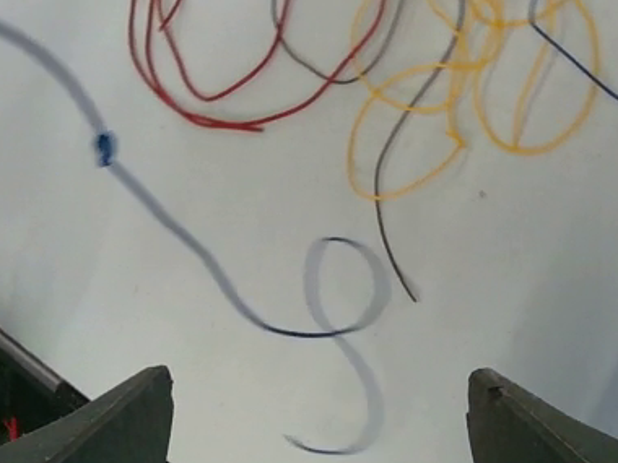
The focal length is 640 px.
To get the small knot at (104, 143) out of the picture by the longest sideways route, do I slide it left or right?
right
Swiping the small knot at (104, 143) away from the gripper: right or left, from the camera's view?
left
